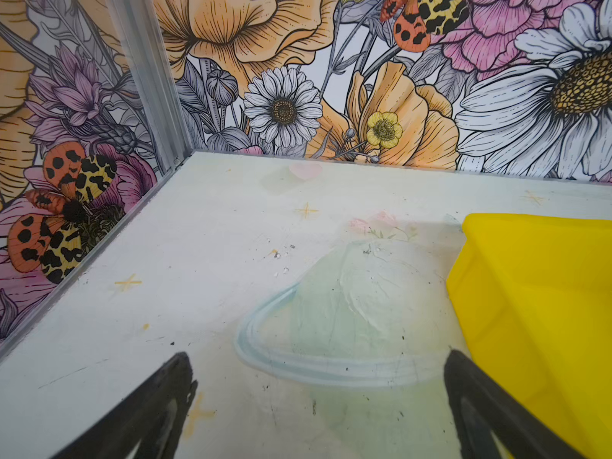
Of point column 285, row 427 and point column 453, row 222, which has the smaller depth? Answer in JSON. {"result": "point column 285, row 427"}
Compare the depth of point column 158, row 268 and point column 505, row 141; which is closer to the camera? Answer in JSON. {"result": "point column 158, row 268"}
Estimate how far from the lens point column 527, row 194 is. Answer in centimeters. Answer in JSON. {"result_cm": 36.4}
